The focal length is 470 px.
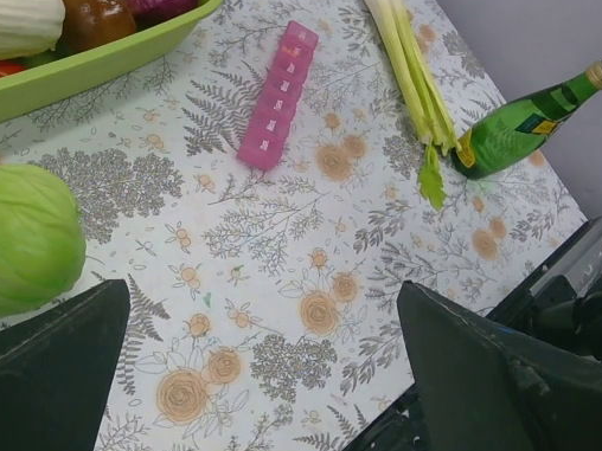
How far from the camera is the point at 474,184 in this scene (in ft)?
2.029

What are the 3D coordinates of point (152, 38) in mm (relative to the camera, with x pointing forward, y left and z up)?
(372, 121, 152)

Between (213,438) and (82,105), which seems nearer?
(213,438)

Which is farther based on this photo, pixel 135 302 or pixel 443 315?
pixel 135 302

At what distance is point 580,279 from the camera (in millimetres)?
648

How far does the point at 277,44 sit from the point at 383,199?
0.719ft

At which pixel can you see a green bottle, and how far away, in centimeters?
[520,127], 53.7 centimeters

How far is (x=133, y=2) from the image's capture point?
40.7 centimetres

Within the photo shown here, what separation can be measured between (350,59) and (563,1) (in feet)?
1.066

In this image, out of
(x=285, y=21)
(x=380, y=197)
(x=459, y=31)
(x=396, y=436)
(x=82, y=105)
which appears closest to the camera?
(x=82, y=105)

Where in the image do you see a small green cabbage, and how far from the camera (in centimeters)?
[6,237], 25.2 centimeters

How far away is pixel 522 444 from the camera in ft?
0.262

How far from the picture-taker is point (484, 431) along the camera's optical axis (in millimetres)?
94

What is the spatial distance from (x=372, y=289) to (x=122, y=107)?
0.300 meters

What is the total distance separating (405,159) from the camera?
0.575 meters

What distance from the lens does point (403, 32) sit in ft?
2.042

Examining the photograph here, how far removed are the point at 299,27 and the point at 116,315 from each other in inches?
19.00

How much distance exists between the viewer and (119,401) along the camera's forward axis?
12.91 inches

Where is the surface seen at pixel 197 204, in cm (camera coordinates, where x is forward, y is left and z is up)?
(41.9, 9.4, 1.9)
